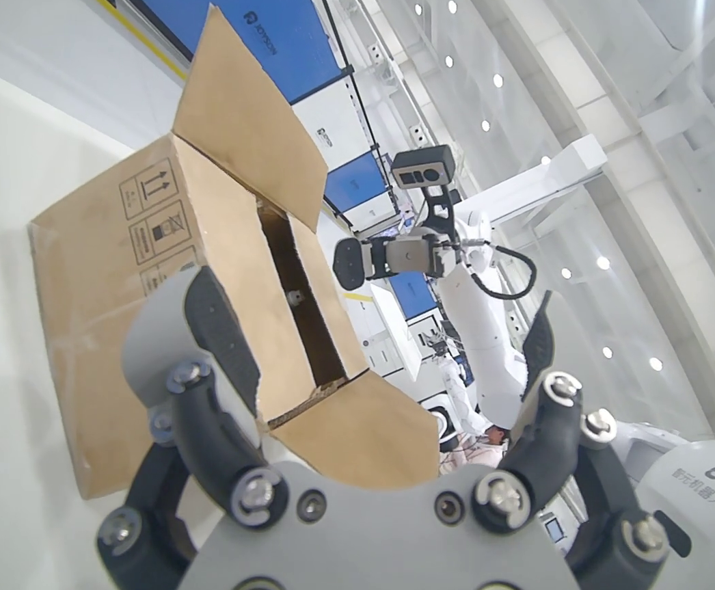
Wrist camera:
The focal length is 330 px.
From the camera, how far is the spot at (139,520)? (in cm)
about 6.8 cm

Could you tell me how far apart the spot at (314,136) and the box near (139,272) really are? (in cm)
about 362.3 cm

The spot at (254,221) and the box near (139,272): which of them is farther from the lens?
the spot at (254,221)

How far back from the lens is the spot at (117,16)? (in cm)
about 169.5 cm

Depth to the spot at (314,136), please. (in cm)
about 343.9 cm

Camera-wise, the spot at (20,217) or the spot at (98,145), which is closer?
the spot at (20,217)

